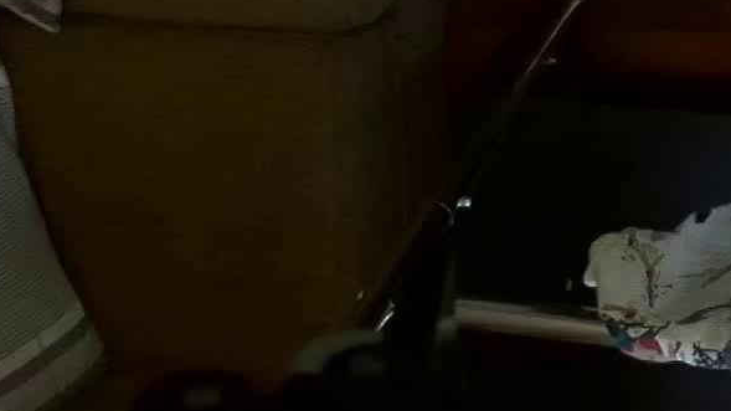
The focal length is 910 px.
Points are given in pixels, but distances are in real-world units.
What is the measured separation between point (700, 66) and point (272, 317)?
2.335 feet

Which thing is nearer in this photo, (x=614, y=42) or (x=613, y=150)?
(x=613, y=150)

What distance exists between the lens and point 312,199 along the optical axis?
109.9 centimetres

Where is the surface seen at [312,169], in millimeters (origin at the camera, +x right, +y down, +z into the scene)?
(-59, -42, 1080)

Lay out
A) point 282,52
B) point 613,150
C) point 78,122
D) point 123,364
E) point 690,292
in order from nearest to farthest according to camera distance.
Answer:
point 690,292 → point 613,150 → point 282,52 → point 78,122 → point 123,364

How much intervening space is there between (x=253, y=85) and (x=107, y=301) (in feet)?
1.403

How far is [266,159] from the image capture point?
1.099m

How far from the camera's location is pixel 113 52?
111.4 centimetres

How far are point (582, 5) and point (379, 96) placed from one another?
0.407m

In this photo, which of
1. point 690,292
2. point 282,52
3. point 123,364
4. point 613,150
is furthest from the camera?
point 123,364

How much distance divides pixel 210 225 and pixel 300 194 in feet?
0.466

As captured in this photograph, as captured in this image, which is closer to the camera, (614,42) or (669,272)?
(669,272)

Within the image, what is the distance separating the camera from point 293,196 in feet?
3.631

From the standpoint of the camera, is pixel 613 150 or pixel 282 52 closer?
pixel 613 150

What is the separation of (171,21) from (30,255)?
0.398 metres

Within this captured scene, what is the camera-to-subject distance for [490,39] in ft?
4.504

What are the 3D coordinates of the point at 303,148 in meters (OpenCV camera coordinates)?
(-0.068, -0.066, 1.072)

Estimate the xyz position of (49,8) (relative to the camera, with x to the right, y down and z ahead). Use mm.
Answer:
(-340, -218, 1075)

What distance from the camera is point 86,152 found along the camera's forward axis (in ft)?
3.944

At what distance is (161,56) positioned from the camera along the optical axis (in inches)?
42.97

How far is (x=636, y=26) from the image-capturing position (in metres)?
1.311

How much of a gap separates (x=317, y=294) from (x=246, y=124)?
0.230 m

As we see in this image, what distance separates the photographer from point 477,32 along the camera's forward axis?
137.9 cm
